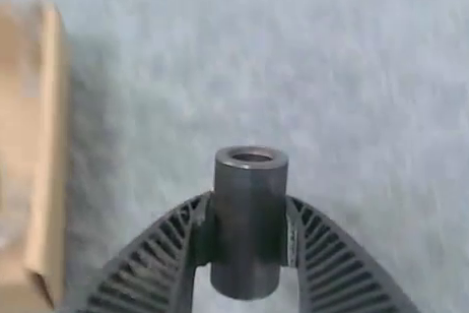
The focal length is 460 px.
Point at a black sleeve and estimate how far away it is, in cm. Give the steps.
Location: (250, 206)
Edge pixels: (247, 300), (249, 146)
Span in the image = √((249 - 247)² + (300 - 146)²) = 154 px
True span ≈ 4.1 cm
Depth = focal length · true span / span in the image = 460 · 4.1 / 154 = 12.2 cm
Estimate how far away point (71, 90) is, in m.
0.292
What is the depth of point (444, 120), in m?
0.340
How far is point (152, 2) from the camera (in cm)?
35.6
